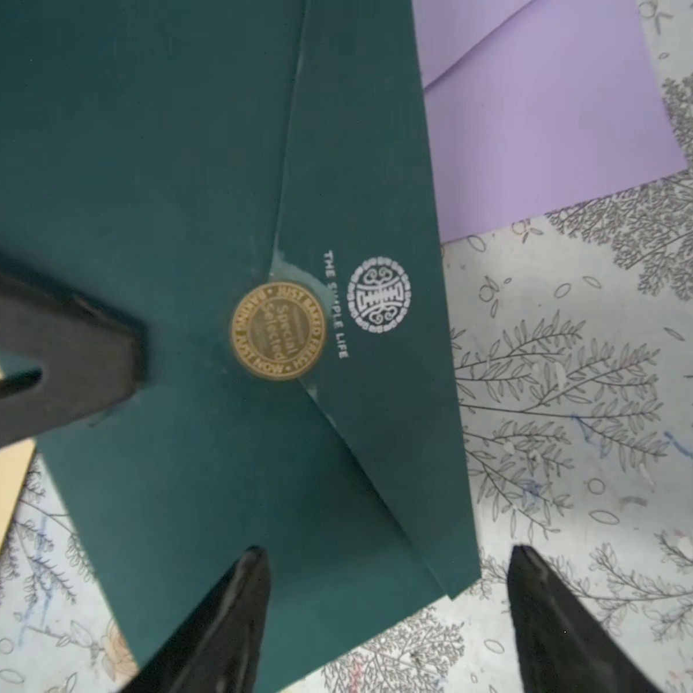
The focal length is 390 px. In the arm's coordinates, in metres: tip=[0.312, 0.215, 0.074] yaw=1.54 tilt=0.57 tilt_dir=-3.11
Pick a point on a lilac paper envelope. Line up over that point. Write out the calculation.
Lilac paper envelope: at (547, 119)
Going straight down, the gripper lands at: (394, 526)
Error right in the image ~ 0.062 m
Error up in the image ~ 0.144 m
Image right, in the arm's axes = (cos(yaw), sin(yaw)) = (cos(1.54), sin(1.54)) = (0.031, 1.000)
Image up, in the arm's axes = (-sin(yaw), cos(yaw)) = (-1.000, 0.031)
Move = error right * image right + error up * image up = 0.062 * (0.031, 1.000) + 0.144 * (-1.000, 0.031) = (-0.142, 0.066) m
Goal = tip + move = (0.312, 0.215) + (-0.142, 0.066) = (0.170, 0.281) m
Distance to move = sqrt((-0.142)**2 + 0.066**2) = 0.157 m
Lined up to begin with (within 0.02 m)? 0.157 >= 0.02, so no
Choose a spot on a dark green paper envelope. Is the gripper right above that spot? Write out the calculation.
Dark green paper envelope: at (176, 180)
Going straight down, the gripper lands at: (394, 526)
Error right in the image ~ -0.049 m
Error up in the image ~ 0.085 m
Image right, in the arm's axes = (cos(yaw), sin(yaw)) = (cos(1.54), sin(1.54)) = (0.031, 1.000)
Image up, in the arm's axes = (-sin(yaw), cos(yaw)) = (-1.000, 0.031)
Move = error right * image right + error up * image up = -0.049 * (0.031, 1.000) + 0.085 * (-1.000, 0.031) = (-0.087, -0.046) m
Goal = tip + move = (0.312, 0.215) + (-0.087, -0.046) = (0.225, 0.169) m
Distance to move = sqrt((-0.087)**2 + (-0.046)**2) = 0.098 m
Lined up (within 0.02 m)? 0.098 >= 0.02, so no
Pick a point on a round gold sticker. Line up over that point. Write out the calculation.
Round gold sticker: at (277, 330)
Going straight down, the gripper lands at: (394, 526)
Error right in the image ~ -0.030 m
Error up in the image ~ 0.055 m
Image right, in the arm's axes = (cos(yaw), sin(yaw)) = (cos(1.54), sin(1.54)) = (0.031, 1.000)
Image up, in the arm's axes = (-sin(yaw), cos(yaw)) = (-1.000, 0.031)
Move = error right * image right + error up * image up = -0.030 * (0.031, 1.000) + 0.055 * (-1.000, 0.031) = (-0.056, -0.028) m
Goal = tip + move = (0.312, 0.215) + (-0.056, -0.028) = (0.256, 0.187) m
Distance to move = sqrt((-0.056)**2 + (-0.028)**2) = 0.063 m
Lined up to begin with (within 0.02 m)? 0.063 >= 0.02, so no
